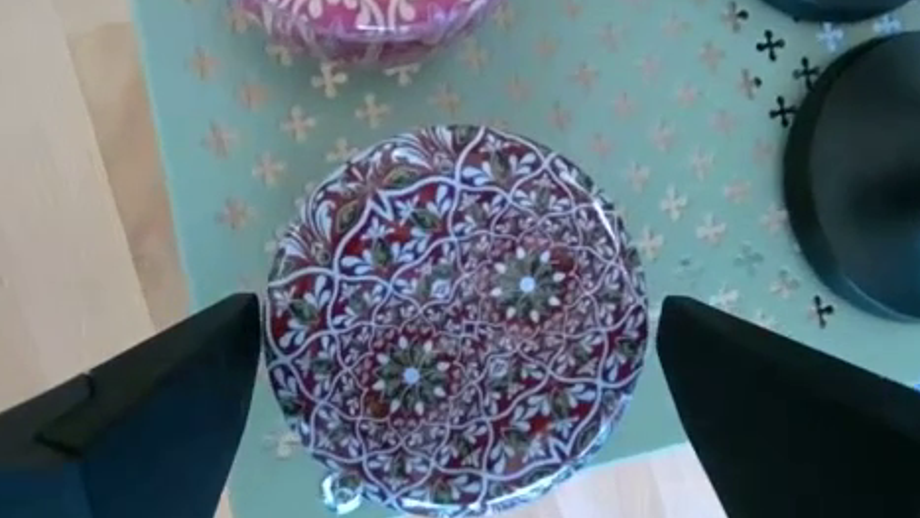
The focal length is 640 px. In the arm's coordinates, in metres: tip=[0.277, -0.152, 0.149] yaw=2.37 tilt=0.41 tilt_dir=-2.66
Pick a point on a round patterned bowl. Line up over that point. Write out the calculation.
Round patterned bowl: pixel (456, 306)
Where the gripper would land: (468, 322)
Error right in the picture ≈ -0.006 m
Error up in the picture ≈ 0.004 m
Picture right, in the arm's axes = (cos(yaw), sin(yaw)) = (cos(2.37), sin(2.37)) = (-0.717, 0.697)
Picture up, in the arm's axes = (-sin(yaw), cos(yaw)) = (-0.697, -0.717)
Move = error right × picture right + error up × picture up = -0.006 × (-0.717, 0.697) + 0.004 × (-0.697, -0.717) = (0.002, -0.007) m
Goal = tip + move = (0.277, -0.152) + (0.002, -0.007) = (0.279, -0.159) m
Length of the move = √(0.002² + (-0.007)²) = 0.007 m
Lined up before moving (within 0.02 m)? 0.007 < 0.02, so yes
